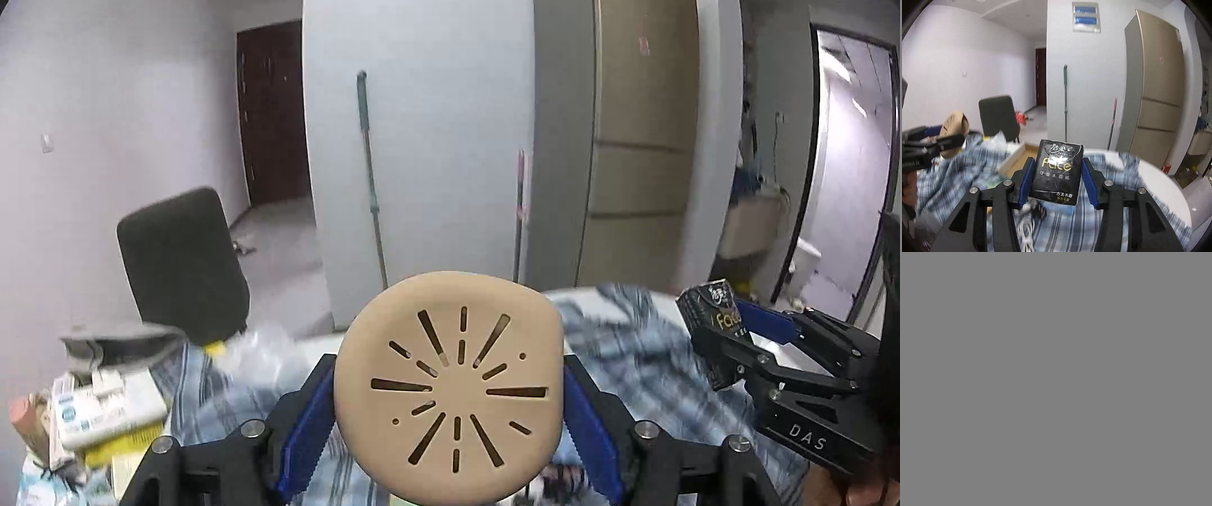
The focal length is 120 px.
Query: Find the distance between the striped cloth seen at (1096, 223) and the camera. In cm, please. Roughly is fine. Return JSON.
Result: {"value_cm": 21}
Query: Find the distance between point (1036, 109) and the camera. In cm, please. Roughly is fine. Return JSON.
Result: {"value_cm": 403}
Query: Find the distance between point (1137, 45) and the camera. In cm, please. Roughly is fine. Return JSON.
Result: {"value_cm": 65}
